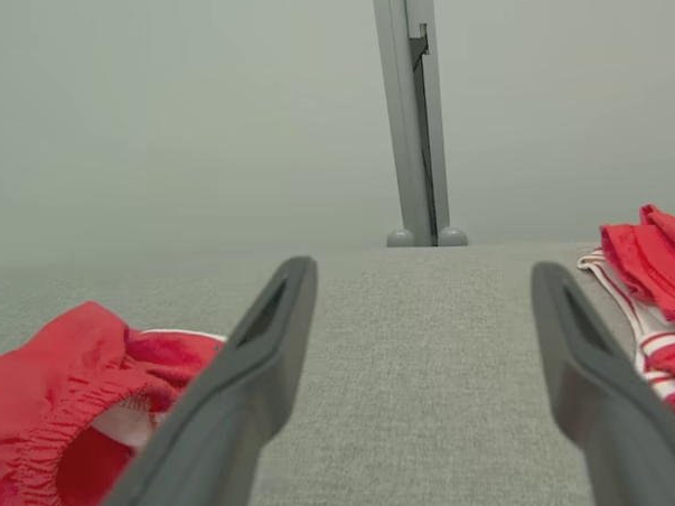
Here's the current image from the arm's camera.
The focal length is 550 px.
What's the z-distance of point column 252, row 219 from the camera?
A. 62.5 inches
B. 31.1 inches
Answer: B
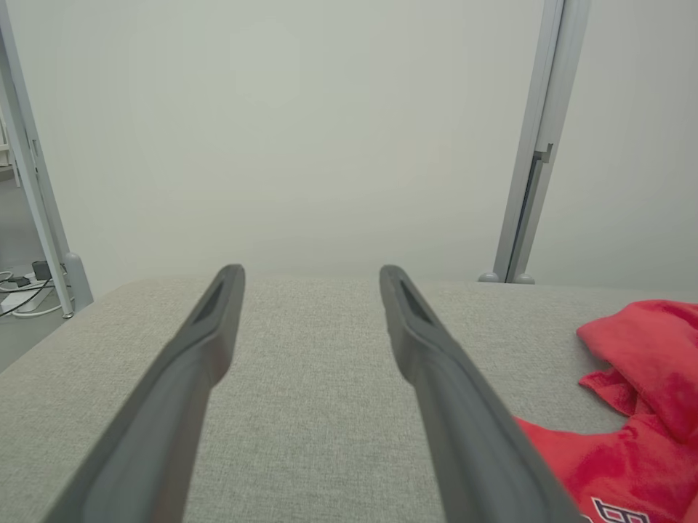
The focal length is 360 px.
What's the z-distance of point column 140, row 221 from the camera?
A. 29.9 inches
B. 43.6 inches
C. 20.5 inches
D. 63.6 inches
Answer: A
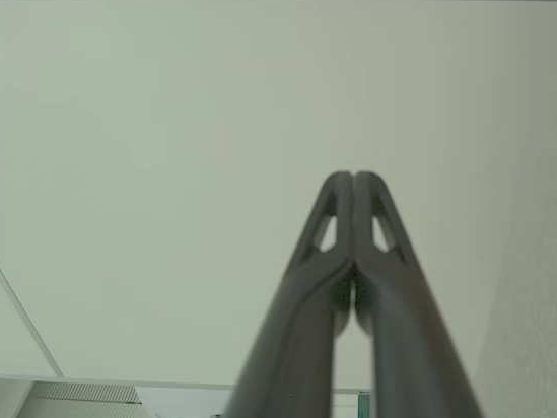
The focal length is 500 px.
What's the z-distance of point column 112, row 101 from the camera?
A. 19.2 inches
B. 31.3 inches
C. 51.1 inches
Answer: B
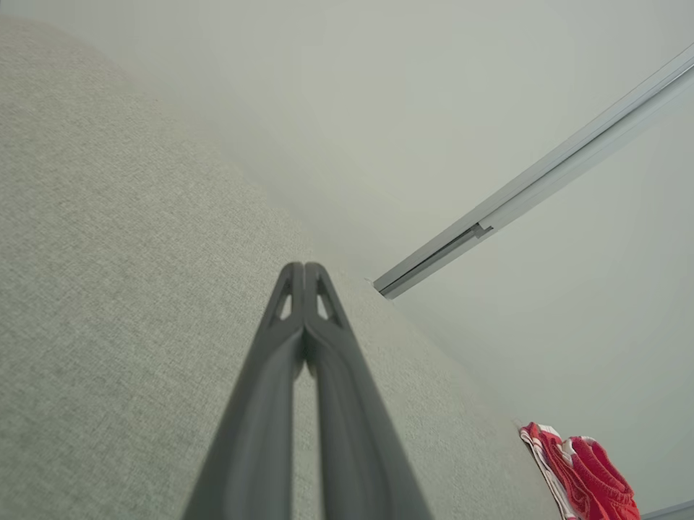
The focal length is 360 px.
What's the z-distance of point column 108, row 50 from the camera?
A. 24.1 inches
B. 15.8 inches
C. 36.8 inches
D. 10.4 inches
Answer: A
